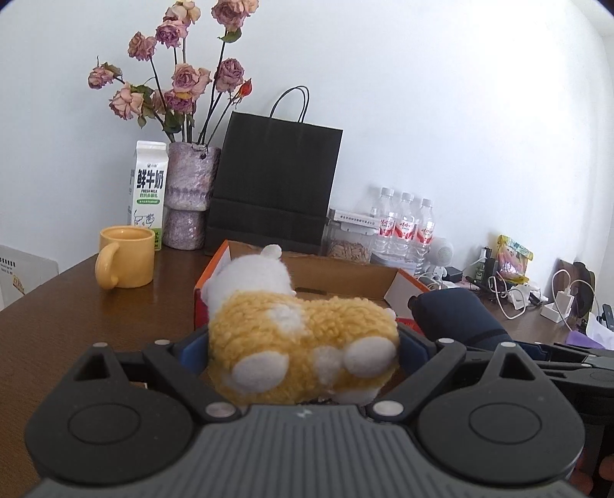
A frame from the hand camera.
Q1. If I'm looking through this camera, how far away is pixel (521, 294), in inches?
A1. 26.1 in

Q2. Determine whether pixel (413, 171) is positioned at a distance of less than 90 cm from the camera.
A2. Yes

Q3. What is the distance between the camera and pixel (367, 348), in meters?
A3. 0.112 m

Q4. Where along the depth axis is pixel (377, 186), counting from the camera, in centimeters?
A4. 73.6 cm

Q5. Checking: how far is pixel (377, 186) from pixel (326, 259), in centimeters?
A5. 33.6 cm

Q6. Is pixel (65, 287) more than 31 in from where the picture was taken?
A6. No

